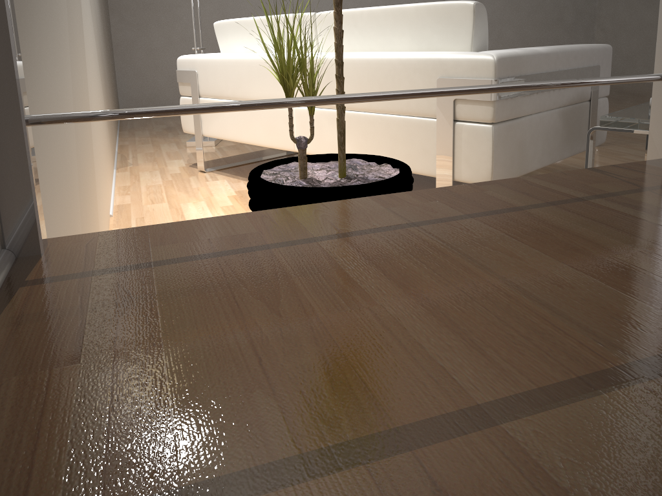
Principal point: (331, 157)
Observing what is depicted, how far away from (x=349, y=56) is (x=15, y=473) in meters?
1.83

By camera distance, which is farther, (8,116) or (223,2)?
(223,2)

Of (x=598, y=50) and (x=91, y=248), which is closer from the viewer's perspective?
(x=91, y=248)

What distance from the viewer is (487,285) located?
41 cm

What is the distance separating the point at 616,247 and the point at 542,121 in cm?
146

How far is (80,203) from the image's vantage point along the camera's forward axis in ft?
3.77

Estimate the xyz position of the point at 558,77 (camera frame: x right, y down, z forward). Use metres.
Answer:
(0.75, -0.26, 1.87)

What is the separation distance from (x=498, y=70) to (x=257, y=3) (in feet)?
15.5

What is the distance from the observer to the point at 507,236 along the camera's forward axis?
50 centimetres

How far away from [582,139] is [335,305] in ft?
6.42

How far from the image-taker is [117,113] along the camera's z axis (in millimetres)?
505

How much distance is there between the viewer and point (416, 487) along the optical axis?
226mm

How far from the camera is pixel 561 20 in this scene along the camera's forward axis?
7.29 meters

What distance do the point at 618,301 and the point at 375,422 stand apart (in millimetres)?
204

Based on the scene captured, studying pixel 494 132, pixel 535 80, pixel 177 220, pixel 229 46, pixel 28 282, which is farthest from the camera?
pixel 229 46

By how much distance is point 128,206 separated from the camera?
7.41 ft

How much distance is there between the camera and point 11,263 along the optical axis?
474mm

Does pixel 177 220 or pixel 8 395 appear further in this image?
pixel 177 220

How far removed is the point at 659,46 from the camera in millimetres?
721

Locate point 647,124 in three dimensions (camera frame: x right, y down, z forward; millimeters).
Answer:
(821, -86, 1469)

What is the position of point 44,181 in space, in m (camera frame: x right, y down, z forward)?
(-0.38, 0.03, 0.74)

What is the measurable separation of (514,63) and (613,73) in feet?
21.2

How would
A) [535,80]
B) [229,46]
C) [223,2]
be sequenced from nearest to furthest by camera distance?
1. [535,80]
2. [229,46]
3. [223,2]
